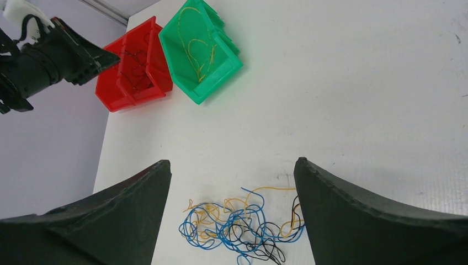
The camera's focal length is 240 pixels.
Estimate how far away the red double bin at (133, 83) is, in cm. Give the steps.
True size ≈ 18.3 cm
Opposite edges: (122, 37), (141, 103)
Apparent size = sqrt((141 - 122)^2 + (103 - 37)^2) = 69 px
Distance = focal length * true size / apparent size = 240 * 18.3 / 69 = 63.7 cm
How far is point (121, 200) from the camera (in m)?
0.085
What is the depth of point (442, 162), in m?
0.258
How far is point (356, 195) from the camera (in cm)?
8.4
